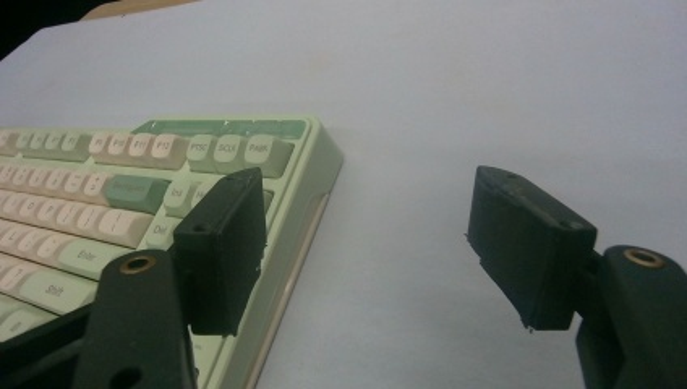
What depth would a depth sensor at the camera report for the keyboard @ (122, 195)? Answer in mm. A rough figure will do. Answer: 181mm
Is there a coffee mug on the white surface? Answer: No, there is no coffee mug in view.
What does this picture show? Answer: A green and cream keyboard lies on a white surface, with two dark gripper fingers in front of the camera.
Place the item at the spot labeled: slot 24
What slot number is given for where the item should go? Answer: Slot 24
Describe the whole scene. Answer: A keyboard with pale green and cream keys sits on the left side of a plain white surface. Two dark gripper fingers reach in from the bottom, one in front of the keyboard and one over the empty area on the right. A bit of a brown surface and a dark area show at the top left.
Which has the larger distance to the camera, the spot at pixel (209, 70) or the spot at pixel (383, 162)? Answer: The spot at pixel (209, 70)
What's the z-distance of the spot at pixel (276, 65) from the camera? Answer in mm. A rough figure will do. Answer: 277mm
